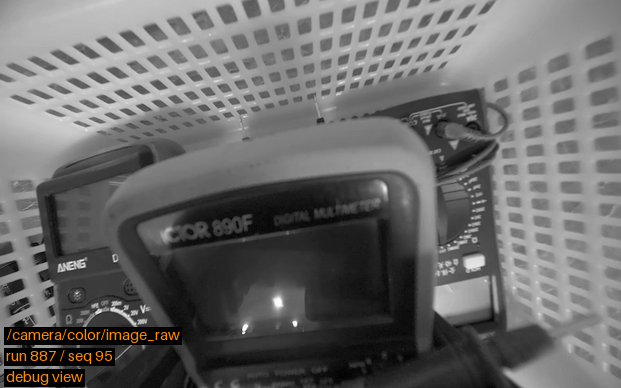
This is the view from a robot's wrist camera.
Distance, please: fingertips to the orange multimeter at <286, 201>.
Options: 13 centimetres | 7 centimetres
7 centimetres
